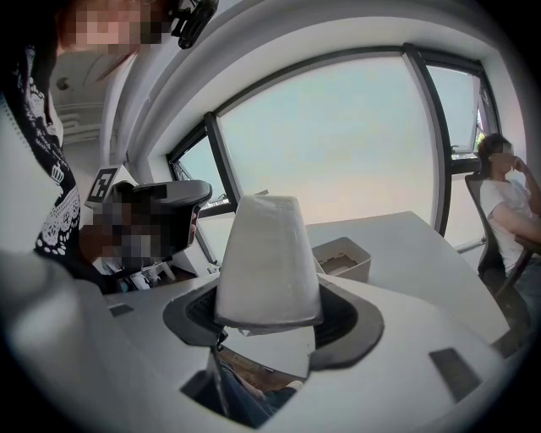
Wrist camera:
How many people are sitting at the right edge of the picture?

There is one person sitting there.

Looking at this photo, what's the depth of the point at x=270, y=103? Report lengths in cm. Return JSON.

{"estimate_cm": 78.2}

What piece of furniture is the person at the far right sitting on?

A chair

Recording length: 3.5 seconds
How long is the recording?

3.5 seconds

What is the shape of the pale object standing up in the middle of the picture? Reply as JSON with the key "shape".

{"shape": "tapered, narrower at the top"}

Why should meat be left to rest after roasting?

Resting helps the meat keep its juices when it is cut.

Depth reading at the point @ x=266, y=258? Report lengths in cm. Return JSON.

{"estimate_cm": 9.2}

